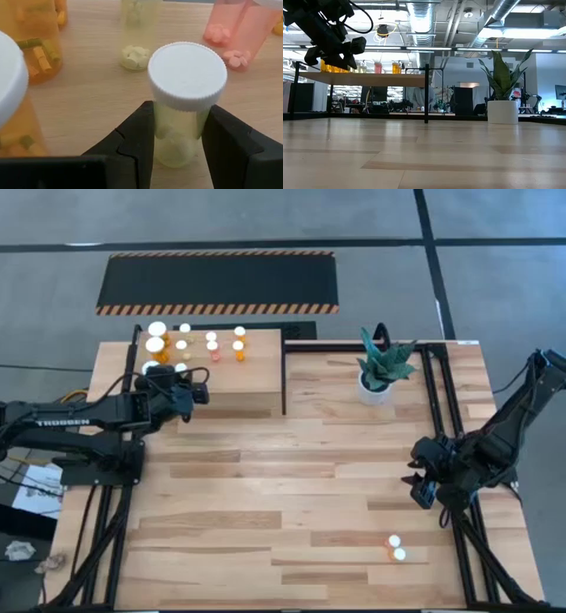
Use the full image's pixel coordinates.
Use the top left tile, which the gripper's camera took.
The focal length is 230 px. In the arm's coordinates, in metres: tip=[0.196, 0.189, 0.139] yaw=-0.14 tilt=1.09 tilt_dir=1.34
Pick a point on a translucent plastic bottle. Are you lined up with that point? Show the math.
Translucent plastic bottle: at (184, 112)
Spot straight below the gripper: (175, 112)
Error right in the picture: about -0.005 m, ignoring height (the point only appears right of the landing spot because of the viewpoint)
Error up in the picture: about -0.018 m
Picture right, in the arm's axes = (cos(yaw), sin(yaw)) = (cos(-0.14), sin(-0.14)) = (0.990, -0.140)
Picture up, in the arm's axes = (-sin(yaw), cos(yaw)) = (0.140, 0.990)
Move = error right * picture right + error up * picture up = -0.005 * (0.990, -0.140) + (-0.018) * (0.140, 0.990) = (-0.007, -0.017) m
Goal = tip + move = (0.196, 0.189) + (-0.007, -0.017) = (0.189, 0.172) m
Length of the move = sqrt((-0.007)^2 + (-0.017)^2) = 0.018 m
Lined up (within 0.02 m)? 0.018 < 0.02, so yes
